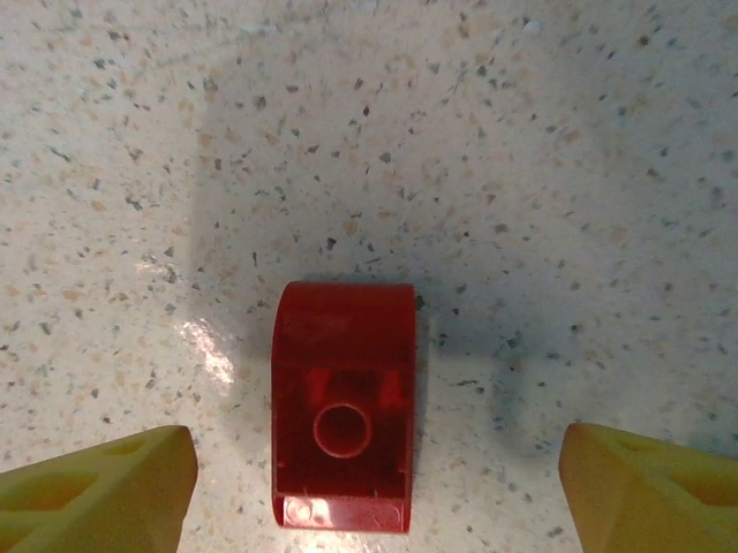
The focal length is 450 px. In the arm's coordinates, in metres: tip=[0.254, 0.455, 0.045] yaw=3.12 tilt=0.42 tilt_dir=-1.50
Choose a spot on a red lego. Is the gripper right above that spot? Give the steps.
Red lego: at (343, 403)
Going straight down, the gripper lands at: (378, 435)
Error right in the picture ≈ -0.007 m
Error up in the picture ≈ 0.007 m
Picture right, in the arm's axes = (cos(yaw), sin(yaw)) = (cos(3.12), sin(3.12)) = (-1.000, 0.022)
Picture up, in the arm's axes = (-sin(yaw), cos(yaw)) = (-0.022, -1.000)
Move = error right × picture right + error up × picture up = -0.007 × (-1.000, 0.022) + 0.007 × (-0.022, -1.000) = (0.007, -0.007) m
Goal = tip + move = (0.254, 0.455) + (0.007, -0.007) = (0.261, 0.448) m
Distance to move = √(0.007² + (-0.007)²) = 0.010 m
Lined up (within 0.02 m)? 0.010 < 0.02, so yes
